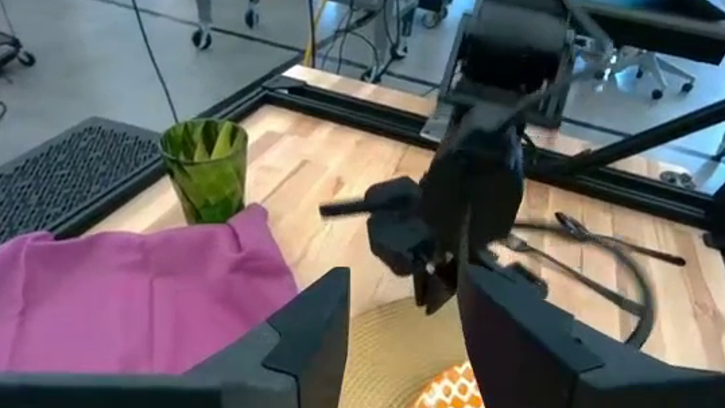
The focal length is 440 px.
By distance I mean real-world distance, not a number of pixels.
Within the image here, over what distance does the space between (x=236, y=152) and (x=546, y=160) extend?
470mm

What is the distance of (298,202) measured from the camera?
0.568 meters

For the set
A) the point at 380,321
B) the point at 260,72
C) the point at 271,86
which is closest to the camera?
the point at 380,321

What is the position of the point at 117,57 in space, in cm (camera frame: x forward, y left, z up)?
(261.3, 145.7, 87.5)

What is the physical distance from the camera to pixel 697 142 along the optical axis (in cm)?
261.7

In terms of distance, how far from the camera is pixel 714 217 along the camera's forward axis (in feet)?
1.968

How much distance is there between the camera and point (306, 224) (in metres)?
0.539

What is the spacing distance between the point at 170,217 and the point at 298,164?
0.193 meters

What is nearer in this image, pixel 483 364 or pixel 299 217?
pixel 483 364

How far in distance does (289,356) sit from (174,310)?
1.331 ft

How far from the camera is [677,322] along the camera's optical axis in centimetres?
46.9

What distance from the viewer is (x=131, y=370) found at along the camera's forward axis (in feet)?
1.210

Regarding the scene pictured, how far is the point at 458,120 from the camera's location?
0.930 feet

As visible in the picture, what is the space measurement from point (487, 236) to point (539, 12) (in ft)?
0.489

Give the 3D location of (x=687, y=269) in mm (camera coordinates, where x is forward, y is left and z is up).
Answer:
(539, -412, -83)

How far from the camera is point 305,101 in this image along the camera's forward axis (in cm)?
76.5

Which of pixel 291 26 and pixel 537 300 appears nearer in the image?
pixel 537 300

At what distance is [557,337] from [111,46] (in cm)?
324.7

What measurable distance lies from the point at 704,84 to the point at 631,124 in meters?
0.870

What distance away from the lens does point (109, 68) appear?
2493 millimetres

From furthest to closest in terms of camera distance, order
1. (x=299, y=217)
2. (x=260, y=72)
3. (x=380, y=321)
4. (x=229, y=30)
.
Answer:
(x=229, y=30) → (x=260, y=72) → (x=299, y=217) → (x=380, y=321)

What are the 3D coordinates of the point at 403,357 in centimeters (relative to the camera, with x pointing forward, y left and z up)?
(40.3, -3.8, -14.3)

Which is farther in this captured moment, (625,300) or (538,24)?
(625,300)
